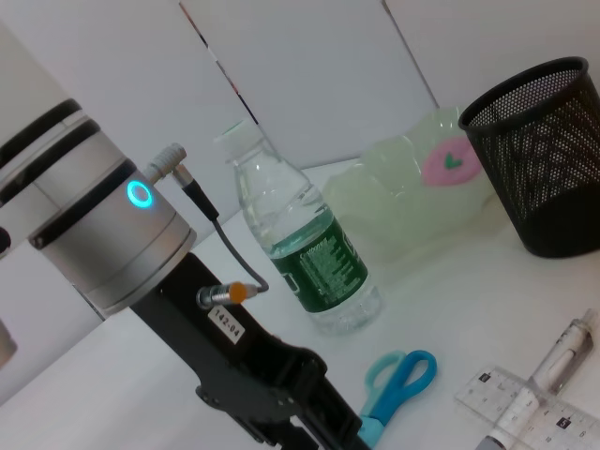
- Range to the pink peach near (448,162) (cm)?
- 50.5 cm
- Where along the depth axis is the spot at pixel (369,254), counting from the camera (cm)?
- 53.6 cm
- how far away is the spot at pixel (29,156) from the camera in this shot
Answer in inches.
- 9.2 in
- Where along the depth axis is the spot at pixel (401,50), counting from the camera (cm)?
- 66.5 cm
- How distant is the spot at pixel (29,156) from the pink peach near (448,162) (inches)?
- 14.3 in
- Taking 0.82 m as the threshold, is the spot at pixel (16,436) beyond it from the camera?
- no
